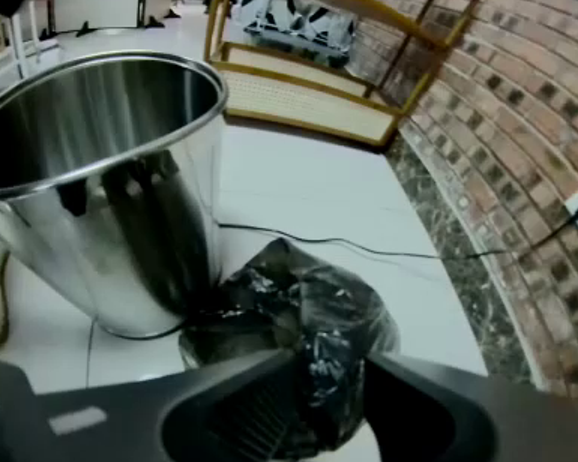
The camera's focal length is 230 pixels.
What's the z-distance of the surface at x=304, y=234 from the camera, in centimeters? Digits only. 50.0
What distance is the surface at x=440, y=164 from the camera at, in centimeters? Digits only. 59.6
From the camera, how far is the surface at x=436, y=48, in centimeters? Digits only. 50.9
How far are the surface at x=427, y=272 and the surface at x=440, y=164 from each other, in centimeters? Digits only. 34.7
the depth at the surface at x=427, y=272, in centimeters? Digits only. 52.2
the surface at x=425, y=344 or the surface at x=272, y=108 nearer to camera surface at x=425, y=344
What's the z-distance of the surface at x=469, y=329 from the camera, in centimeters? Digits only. 43.5
